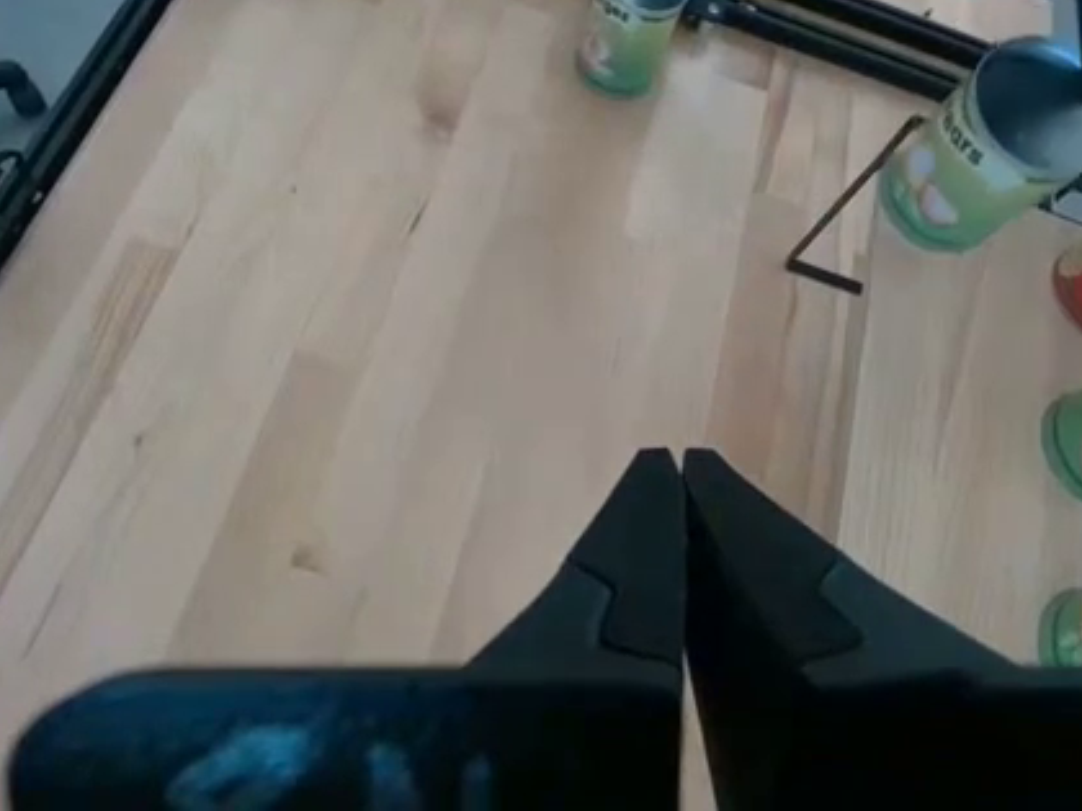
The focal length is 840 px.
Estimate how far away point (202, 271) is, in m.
0.555
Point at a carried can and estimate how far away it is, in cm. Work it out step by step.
Pixel: (1011, 140)
Endpoints: (952, 92), (1031, 207)
Span in the image = sqrt((1031 - 952)^2 + (207 - 92)^2) = 140 px
Actual span: about 7.0 cm
Distance = focal length * actual span / span in the image = 840 * 7.0 / 140 = 42.0 cm
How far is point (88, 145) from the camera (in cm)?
57.4
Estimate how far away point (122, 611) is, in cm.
46.9
